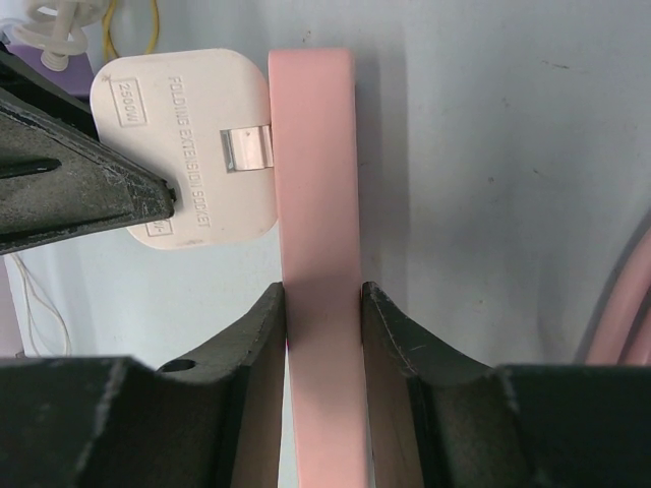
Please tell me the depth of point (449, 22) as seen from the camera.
14.1 centimetres
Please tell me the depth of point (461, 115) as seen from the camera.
14.3 centimetres
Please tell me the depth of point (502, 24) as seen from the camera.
13.1 centimetres
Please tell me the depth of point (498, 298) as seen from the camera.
14.4 centimetres
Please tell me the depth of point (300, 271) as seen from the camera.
13.7 centimetres
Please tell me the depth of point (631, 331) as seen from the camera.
11.5 centimetres
